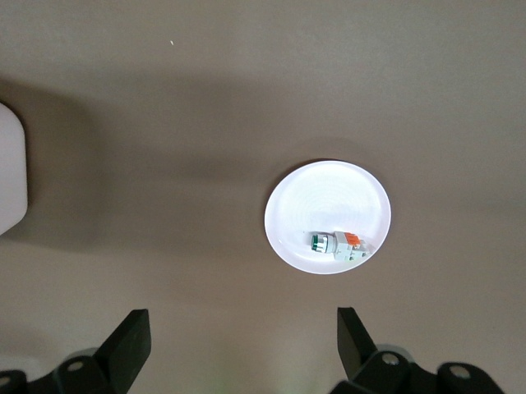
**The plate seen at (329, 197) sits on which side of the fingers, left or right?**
right

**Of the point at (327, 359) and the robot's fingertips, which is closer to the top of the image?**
the robot's fingertips

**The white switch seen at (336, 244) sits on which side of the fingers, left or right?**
right

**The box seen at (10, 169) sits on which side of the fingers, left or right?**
left

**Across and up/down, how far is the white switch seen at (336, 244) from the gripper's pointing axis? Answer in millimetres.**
right: 119, down: 43

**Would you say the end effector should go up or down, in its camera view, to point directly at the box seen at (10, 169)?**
up

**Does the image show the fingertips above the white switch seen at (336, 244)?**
no

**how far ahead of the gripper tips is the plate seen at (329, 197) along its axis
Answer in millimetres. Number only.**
313

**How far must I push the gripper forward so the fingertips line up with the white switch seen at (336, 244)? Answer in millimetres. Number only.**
299

